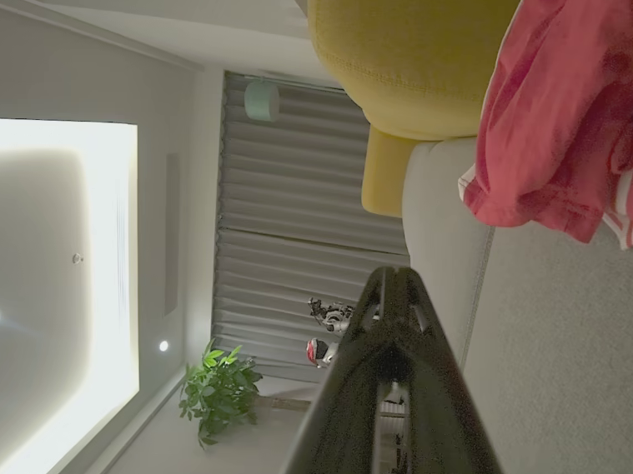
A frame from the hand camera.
**Question:** Which is nearer in depth, the point at (565,442) or the point at (154,314)? Answer in a sentence.
**Answer:** Between the point at (565,442) and the point at (154,314), the one that comes first in depth is the point at (565,442).

**Question:** Depth to the point at (115,12), please. I need it in meters. Roughly is fine. Answer in a sentence.
**Answer:** The point at (115,12) lies at roughly 2.0 meters from the camera.

**Question:** I want the one farther from the camera, the point at (258,394) or the point at (100,47). Answer in a sentence.
**Answer:** Measured from the camera, the farther of the point at (258,394) and the point at (100,47) is the point at (258,394).

**Question:** What's the depth to the point at (273,412) in meters? Roughly is fine. Answer in a sentence.
**Answer:** Seen from the camera, the point at (273,412) lies at a depth of 3.8 meters.

